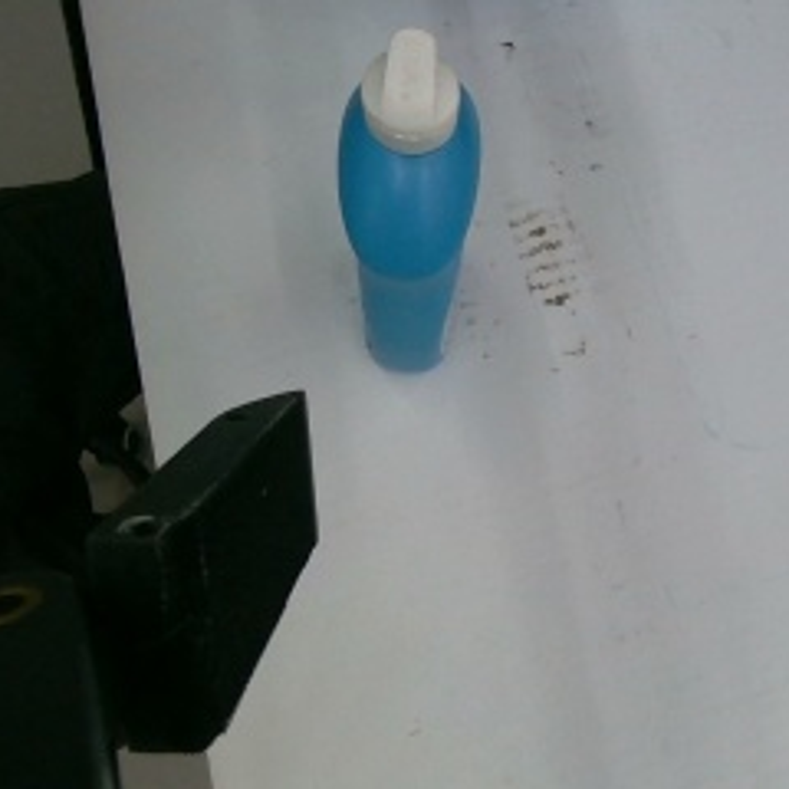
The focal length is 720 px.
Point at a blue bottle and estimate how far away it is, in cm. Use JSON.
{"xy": [406, 152], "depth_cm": 24.6}
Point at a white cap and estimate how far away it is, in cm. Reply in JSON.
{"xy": [412, 90], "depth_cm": 23.2}
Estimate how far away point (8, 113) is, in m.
1.100
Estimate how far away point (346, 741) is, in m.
0.361
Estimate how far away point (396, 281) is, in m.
0.276
